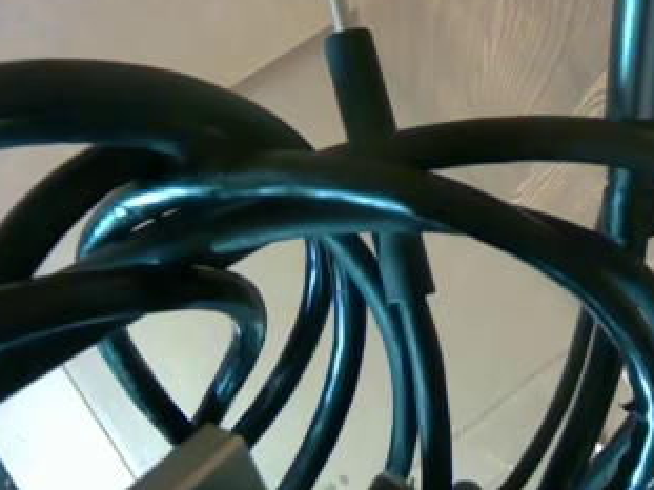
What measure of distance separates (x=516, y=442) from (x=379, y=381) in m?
0.225

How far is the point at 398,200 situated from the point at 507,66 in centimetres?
63.4

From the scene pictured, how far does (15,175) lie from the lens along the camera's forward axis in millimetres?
953

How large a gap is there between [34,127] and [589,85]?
0.536 m

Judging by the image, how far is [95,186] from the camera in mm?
109

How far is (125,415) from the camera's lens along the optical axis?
1.075 m

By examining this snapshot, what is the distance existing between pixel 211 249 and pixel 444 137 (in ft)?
0.130

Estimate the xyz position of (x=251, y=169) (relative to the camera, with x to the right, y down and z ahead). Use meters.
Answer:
(-0.010, -0.011, 0.102)

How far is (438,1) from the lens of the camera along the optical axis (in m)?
0.735

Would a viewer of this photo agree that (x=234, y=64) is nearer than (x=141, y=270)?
No

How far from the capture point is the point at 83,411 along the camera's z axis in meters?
1.088

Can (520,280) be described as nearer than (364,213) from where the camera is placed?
No

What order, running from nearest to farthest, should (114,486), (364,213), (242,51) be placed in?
1. (364,213)
2. (242,51)
3. (114,486)

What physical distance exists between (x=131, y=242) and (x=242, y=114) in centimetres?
2.6

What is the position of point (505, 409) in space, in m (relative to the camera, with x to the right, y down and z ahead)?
(0.269, 0.248, 0.996)

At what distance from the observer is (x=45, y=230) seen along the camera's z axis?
10.8cm

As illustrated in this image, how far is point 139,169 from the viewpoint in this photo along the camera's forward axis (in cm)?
11.1

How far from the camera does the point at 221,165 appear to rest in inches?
4.17

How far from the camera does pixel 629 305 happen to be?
0.107 metres

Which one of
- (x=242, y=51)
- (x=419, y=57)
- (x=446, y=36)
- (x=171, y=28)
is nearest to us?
(x=446, y=36)

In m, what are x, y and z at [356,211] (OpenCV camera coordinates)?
(0.004, -0.005, 0.097)

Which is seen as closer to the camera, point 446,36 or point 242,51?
point 446,36

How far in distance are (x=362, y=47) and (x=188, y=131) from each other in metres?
0.030
